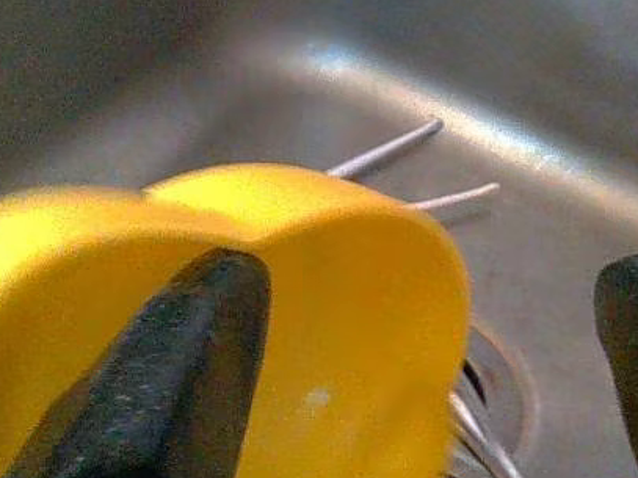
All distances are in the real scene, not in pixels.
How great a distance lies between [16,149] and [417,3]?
189 mm

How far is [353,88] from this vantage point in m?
0.335

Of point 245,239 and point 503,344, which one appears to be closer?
point 245,239

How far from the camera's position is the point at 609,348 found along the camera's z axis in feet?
0.310

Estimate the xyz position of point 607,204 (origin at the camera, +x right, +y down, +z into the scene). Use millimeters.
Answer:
(143, -17, 299)

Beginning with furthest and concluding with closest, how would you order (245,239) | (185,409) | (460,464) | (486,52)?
1. (486,52)
2. (460,464)
3. (245,239)
4. (185,409)

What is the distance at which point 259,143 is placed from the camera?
1.046 ft

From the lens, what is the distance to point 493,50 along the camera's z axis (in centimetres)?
29.2

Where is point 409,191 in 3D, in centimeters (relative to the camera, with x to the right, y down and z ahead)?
(4.5, -2.3, 30.9)

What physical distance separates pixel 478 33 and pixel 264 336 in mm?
235

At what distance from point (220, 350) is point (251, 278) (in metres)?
0.018

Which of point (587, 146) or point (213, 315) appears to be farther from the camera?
point (587, 146)

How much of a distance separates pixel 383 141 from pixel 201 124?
9.2 cm

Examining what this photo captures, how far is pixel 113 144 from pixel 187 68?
56 millimetres

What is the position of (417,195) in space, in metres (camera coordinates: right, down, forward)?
(0.049, -0.022, 0.308)

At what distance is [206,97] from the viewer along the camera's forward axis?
321 millimetres

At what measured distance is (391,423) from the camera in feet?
0.523

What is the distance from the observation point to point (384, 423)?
0.521 ft

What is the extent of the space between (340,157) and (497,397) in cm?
14.0

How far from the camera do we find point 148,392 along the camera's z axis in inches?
2.56

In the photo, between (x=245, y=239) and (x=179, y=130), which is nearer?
(x=245, y=239)

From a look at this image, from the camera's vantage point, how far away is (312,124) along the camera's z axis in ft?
1.078

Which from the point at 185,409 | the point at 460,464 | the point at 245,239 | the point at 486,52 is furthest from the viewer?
the point at 486,52
